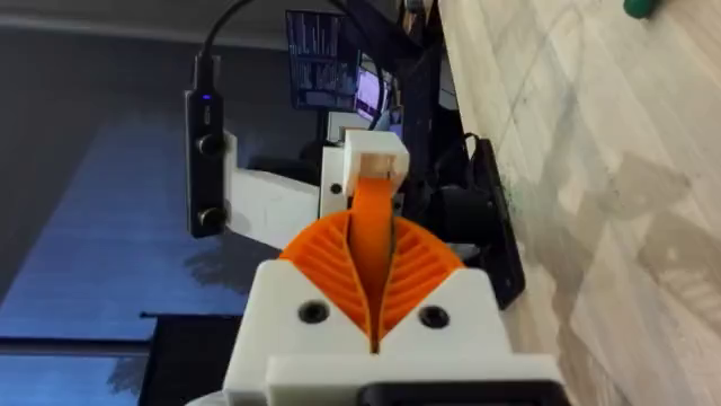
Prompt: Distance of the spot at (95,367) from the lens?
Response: Roughly 1671 mm.

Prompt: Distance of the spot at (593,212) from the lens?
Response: Roughly 298 mm.

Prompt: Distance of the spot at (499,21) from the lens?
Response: Roughly 465 mm.

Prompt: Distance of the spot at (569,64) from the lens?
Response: Roughly 330 mm.

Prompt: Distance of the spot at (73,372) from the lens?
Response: Roughly 1670 mm.

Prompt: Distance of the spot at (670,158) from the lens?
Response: Roughly 232 mm.

